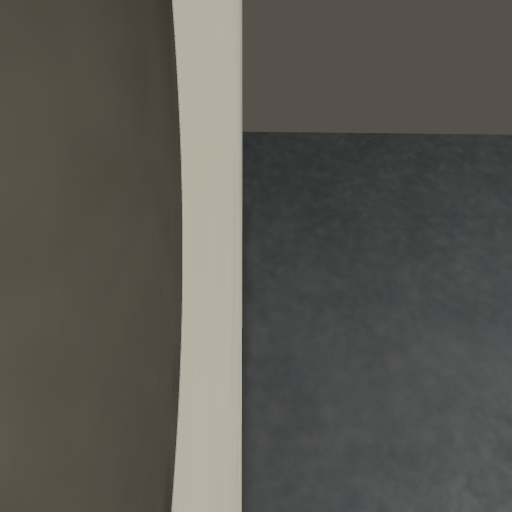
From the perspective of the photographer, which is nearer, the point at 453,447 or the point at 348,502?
the point at 348,502

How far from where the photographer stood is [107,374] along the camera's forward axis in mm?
553

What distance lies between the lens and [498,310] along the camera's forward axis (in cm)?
157.2

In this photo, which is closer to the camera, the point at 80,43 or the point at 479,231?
the point at 80,43

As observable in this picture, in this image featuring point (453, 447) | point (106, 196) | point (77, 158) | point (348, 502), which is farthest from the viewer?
point (453, 447)

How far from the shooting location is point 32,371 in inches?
14.02

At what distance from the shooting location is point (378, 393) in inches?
54.58

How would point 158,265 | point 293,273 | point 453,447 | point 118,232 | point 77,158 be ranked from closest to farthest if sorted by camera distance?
point 77,158
point 118,232
point 158,265
point 453,447
point 293,273

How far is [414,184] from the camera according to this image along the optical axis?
75.81 inches

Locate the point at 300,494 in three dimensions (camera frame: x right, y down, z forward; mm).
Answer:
(132, 709, 1217)

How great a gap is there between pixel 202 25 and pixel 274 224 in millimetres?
1749

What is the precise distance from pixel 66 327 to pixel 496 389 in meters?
1.467

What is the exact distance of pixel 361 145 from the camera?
2.064 meters

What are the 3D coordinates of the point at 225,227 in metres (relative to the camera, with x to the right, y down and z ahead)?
(-0.005, -0.005, 0.068)

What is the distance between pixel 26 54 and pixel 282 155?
5.660 ft

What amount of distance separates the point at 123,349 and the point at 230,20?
0.603 meters

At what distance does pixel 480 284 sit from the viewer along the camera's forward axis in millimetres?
1634

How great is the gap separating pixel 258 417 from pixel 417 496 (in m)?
0.524

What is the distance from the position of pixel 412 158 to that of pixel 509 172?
465 mm

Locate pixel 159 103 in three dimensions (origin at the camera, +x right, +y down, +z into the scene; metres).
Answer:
(-0.211, -0.333, 0.894)

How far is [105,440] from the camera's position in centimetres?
54.6

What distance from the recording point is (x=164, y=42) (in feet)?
3.117

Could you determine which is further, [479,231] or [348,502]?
[479,231]
